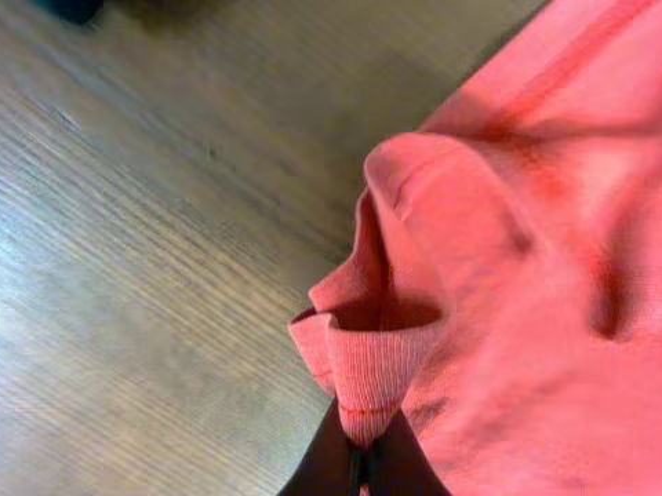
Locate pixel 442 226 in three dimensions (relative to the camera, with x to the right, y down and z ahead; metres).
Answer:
(0.029, -0.006, 0.116)

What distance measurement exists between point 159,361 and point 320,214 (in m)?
0.057

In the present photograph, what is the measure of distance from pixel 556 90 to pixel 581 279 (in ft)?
0.167

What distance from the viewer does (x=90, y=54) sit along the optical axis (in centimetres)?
11.0

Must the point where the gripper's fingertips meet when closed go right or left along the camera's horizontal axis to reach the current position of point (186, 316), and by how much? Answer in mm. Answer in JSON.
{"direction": "left", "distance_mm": 44}

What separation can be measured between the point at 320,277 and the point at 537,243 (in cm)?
5.8

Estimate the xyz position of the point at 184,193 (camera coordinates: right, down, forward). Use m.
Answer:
(-0.036, -0.014, 0.115)

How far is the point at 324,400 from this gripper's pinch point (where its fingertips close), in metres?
0.030

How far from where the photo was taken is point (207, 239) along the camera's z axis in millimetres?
116

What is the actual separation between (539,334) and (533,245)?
0.026 m

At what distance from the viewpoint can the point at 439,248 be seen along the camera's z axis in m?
0.117

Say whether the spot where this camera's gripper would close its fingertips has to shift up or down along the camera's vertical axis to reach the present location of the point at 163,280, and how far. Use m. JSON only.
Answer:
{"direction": "up", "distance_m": 0.026}

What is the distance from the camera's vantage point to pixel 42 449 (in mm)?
123

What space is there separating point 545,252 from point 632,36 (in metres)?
0.060

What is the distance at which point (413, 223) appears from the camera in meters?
0.116

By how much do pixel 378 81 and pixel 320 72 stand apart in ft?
0.048

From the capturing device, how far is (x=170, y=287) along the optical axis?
11.8 centimetres

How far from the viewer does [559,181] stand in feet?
0.370

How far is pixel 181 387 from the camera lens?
121 millimetres

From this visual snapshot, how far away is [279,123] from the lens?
4.46 inches

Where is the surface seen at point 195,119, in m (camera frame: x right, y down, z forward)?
(-0.033, -0.032, 0.113)

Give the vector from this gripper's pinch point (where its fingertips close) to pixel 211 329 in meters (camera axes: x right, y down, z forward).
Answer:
(-0.038, -0.013, 0.025)
